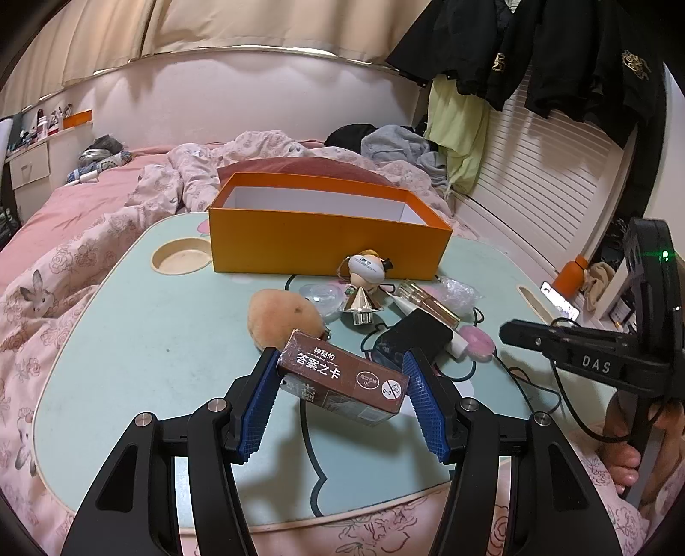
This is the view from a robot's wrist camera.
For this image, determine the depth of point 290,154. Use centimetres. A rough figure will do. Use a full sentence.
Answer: The camera is separated from point 290,154 by 85 centimetres.
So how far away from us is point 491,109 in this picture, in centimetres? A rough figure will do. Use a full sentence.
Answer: Point 491,109 lies at roughly 75 centimetres from the camera.
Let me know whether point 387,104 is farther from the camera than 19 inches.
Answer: Yes
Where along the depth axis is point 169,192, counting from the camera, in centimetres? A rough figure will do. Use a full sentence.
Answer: Point 169,192 sits 51 centimetres from the camera.
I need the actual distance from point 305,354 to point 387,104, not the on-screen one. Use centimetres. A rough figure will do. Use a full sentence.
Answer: The distance separating point 305,354 and point 387,104 is roughly 152 centimetres.
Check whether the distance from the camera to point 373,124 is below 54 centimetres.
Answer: No
